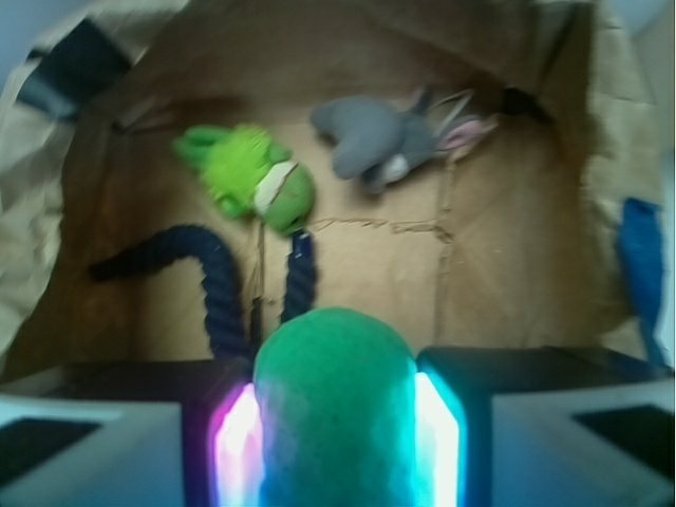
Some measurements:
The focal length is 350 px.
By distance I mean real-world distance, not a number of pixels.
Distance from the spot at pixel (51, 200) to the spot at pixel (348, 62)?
They're about 158 mm apart.
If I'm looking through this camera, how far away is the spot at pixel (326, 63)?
189 mm.
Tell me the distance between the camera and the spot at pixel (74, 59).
The camera is 114 mm from the spot at pixel (74, 59).
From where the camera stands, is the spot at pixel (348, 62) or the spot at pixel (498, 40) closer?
It looks like the spot at pixel (498, 40) is nearer.
